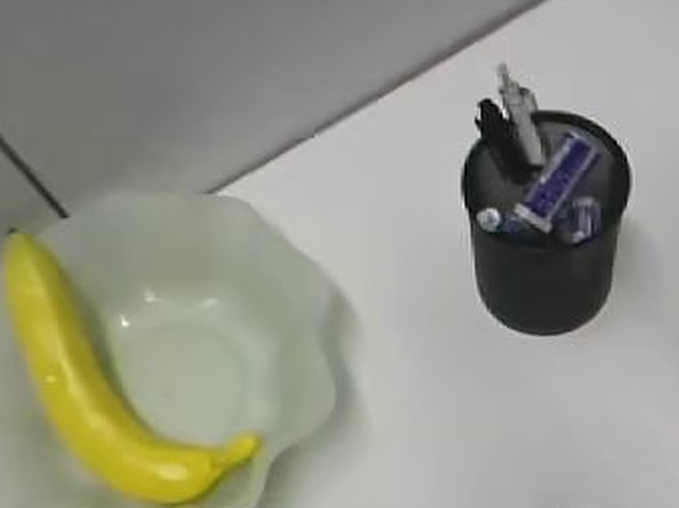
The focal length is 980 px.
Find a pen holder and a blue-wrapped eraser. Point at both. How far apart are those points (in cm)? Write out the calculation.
Pen holder: pixel (541, 287), depth ≈ 50.8 cm
Blue-wrapped eraser: pixel (571, 161), depth ≈ 50.7 cm
Difference across the image ≈ 6.6 cm
Depth difference = 50.8 - 50.7 = 0.1 cm
Total distance = √(difference across the image² + depth difference²) = √(6.6² + 0.1²) = 6.6 cm
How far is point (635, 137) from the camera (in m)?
0.616
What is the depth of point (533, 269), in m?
0.491
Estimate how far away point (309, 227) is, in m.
0.621
